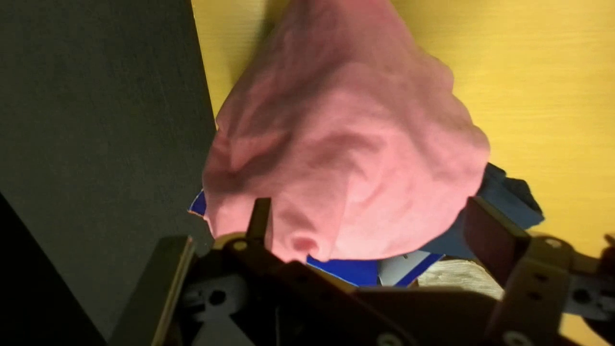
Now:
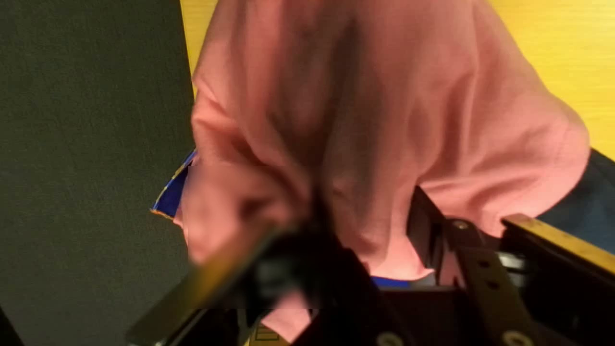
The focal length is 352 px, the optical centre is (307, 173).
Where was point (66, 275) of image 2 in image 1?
[106, 236]
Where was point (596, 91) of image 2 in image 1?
[547, 97]
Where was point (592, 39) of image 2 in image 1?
[541, 56]
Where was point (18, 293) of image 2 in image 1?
[67, 252]
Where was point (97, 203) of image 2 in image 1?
[130, 174]
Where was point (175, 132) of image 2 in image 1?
[195, 110]
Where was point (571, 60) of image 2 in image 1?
[524, 73]
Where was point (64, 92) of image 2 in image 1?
[95, 76]
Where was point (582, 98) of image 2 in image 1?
[535, 103]
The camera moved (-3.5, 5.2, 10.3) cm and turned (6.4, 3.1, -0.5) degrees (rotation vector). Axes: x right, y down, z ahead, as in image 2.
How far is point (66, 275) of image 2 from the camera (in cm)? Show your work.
In image 1: (106, 236)
Lens distortion: small
Corrected for the turn = (106, 236) rotated by (-6.4, -3.1, 0.5) degrees = (73, 279)
Disparity in x = 73 − 66 = 7 px, too small to triangulate
Depth by eye ≈ 162.6 cm
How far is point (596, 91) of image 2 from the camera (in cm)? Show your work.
In image 1: (547, 97)
Lens distortion: small
Corrected for the turn = (547, 97) rotated by (-6.4, -3.1, 0.5) degrees = (517, 141)
Disparity in x = 517 − 596 = -79 px
Pixels from centre = 517 − 307 = 210 px
Depth = (focal length × move right − pixels from centre × move ahead) ÷ disparity = (352 × (-3.5) − 210 × 10.3) ÷ (-79) = (-1232 − 2163) ÷ (-79) = -3395 ÷ (-79) = 43.0 cm
